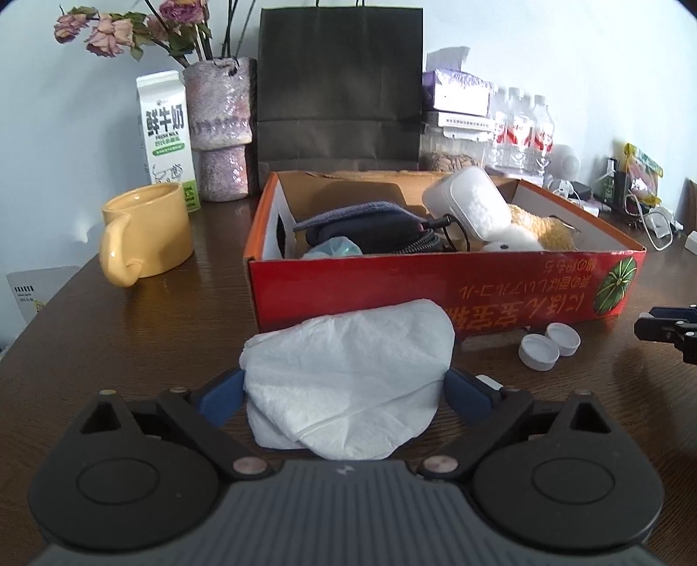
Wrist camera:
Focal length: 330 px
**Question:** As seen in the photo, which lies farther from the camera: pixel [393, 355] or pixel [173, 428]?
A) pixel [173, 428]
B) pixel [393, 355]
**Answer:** B) pixel [393, 355]

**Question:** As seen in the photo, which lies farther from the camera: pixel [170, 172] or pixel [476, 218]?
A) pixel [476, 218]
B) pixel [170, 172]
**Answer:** B) pixel [170, 172]

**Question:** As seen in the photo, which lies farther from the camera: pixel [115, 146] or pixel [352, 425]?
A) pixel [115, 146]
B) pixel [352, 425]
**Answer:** A) pixel [115, 146]

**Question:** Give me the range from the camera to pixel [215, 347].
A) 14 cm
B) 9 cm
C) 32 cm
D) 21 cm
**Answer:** D) 21 cm

